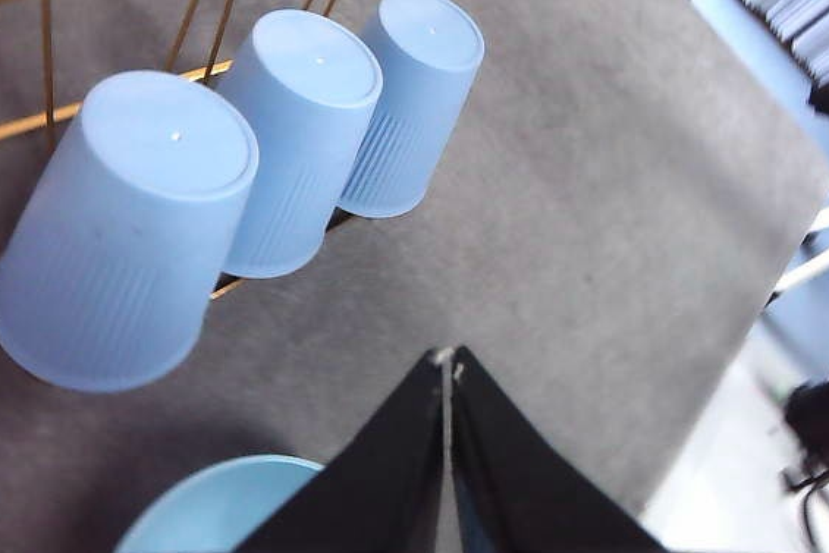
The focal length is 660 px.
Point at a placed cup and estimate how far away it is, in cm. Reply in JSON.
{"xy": [104, 276], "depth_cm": 22.6}
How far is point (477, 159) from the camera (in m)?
0.52
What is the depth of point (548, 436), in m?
0.42
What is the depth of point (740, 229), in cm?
66.3
